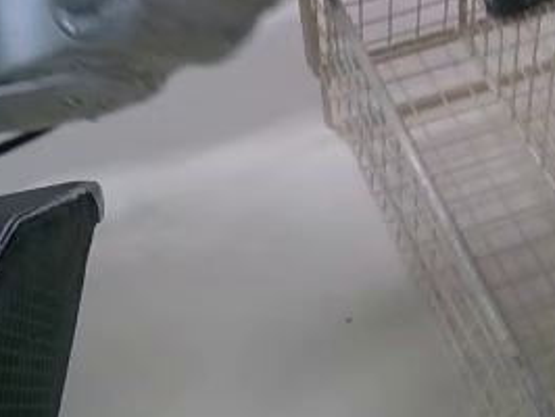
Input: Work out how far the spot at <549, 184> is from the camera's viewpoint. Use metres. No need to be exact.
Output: approx. 0.31 metres
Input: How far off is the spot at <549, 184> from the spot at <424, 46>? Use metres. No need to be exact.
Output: approx. 0.09 metres
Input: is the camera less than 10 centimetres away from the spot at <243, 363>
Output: no
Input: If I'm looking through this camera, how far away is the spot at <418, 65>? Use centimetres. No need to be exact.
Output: approx. 36 centimetres
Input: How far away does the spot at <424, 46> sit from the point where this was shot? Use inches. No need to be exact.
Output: approx. 14 inches
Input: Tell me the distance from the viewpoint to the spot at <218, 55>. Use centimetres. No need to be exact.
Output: approx. 24 centimetres
